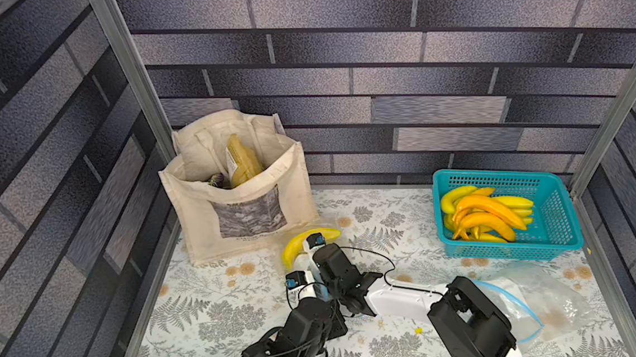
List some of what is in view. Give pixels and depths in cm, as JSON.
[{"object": "yellow item in tote", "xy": [248, 164], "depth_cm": 95.6}]
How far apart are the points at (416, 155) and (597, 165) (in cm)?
52.5
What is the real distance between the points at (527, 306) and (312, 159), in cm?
70.8
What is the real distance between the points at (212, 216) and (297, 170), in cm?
22.4
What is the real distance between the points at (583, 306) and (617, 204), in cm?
30.7
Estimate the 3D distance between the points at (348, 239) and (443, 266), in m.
0.266
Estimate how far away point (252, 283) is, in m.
1.026
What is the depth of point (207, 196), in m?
0.854
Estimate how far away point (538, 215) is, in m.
1.162
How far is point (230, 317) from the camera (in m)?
0.967
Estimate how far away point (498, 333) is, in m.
0.637
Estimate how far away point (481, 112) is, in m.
1.088
